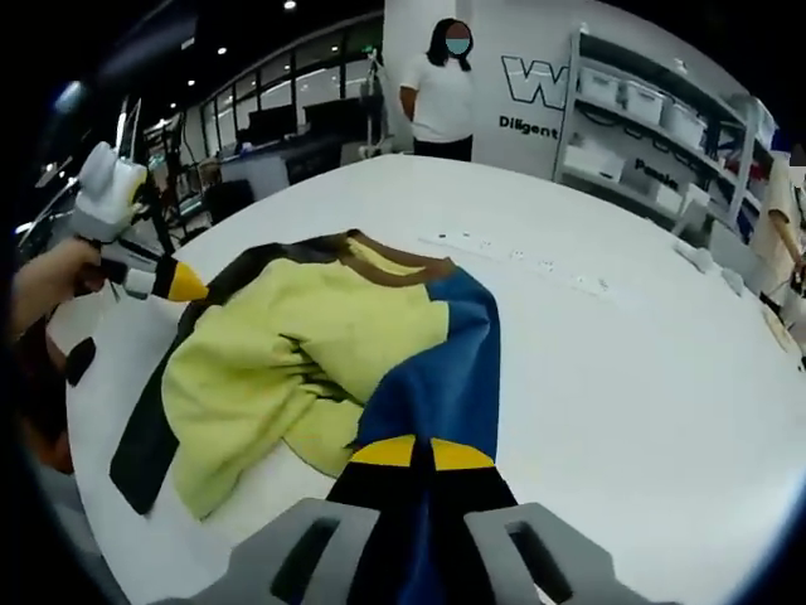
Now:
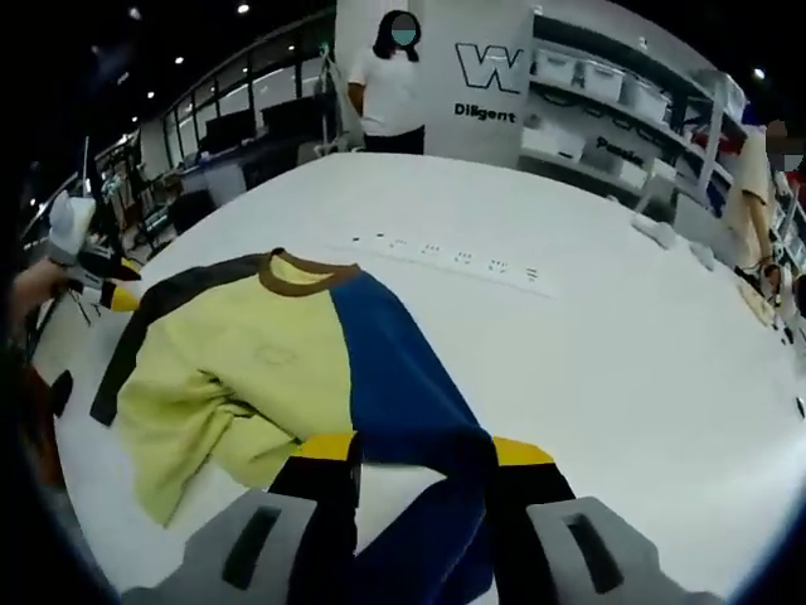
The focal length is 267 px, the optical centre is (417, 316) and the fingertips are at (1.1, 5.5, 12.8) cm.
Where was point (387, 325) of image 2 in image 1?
[481, 323]
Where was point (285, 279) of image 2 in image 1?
[378, 266]
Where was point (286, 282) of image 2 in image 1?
[380, 270]
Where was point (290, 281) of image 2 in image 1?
[383, 269]
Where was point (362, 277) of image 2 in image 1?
[456, 273]
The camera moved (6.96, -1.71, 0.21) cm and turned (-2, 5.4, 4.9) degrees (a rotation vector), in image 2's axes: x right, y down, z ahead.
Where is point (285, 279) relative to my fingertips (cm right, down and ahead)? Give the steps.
Same point in image 1: (378, 266)
Lens distortion: too large to triangulate
Depth by eye: about 27.2 cm
Right of the camera: about -14.9 cm
Down from the camera: about -4.2 cm
Offset = (right, down, depth) - fingertips = (-14.9, -4.2, 27.2) - (1.1, 5.5, 12.8) = (-16.0, -9.7, 14.4) cm
Between the fingers? no
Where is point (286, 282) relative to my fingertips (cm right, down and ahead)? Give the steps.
Same point in image 1: (380, 270)
Lens distortion: too large to triangulate
Depth by eye: about 26.9 cm
Right of the camera: about -14.5 cm
Down from the camera: about -3.7 cm
Offset = (right, down, depth) - fingertips = (-14.5, -3.7, 26.9) - (1.1, 5.5, 12.8) = (-15.6, -9.2, 14.1) cm
Between the fingers? no
